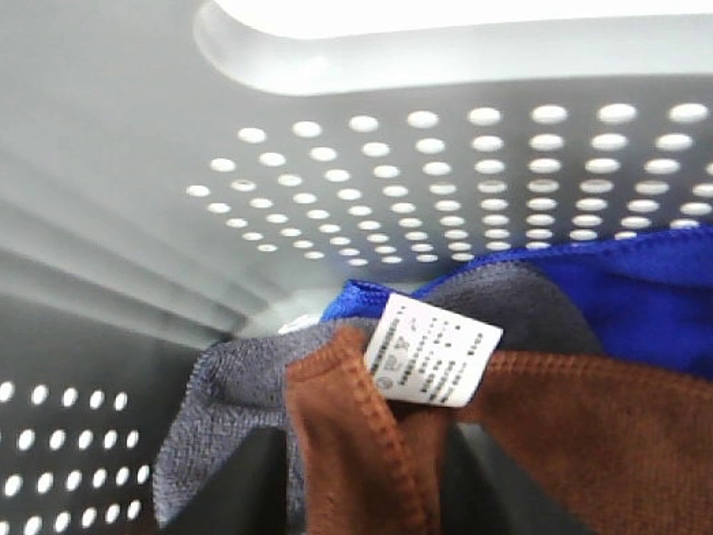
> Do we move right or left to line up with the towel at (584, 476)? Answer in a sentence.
To bring the tool in line with the towel at (584, 476), nudge it right.
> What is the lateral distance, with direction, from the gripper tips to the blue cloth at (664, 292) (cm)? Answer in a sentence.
Taken left-right from the claw, the blue cloth at (664, 292) is located 7.7 centimeters to the right.
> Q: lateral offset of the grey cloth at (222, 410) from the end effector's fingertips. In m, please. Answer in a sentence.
The lateral move that lines the hand up with the grey cloth at (222, 410) is 0.036 meters to the left.
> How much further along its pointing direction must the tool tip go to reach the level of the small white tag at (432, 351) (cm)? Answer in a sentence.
Depth-wise, along the approach, the small white tag at (432, 351) lies in front of the fingers by 3.3 centimeters.
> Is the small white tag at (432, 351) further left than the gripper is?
no
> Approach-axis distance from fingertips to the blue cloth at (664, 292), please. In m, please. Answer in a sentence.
The along-axis distance from the fingertips to the blue cloth at (664, 292) works out to 0.056 meters.
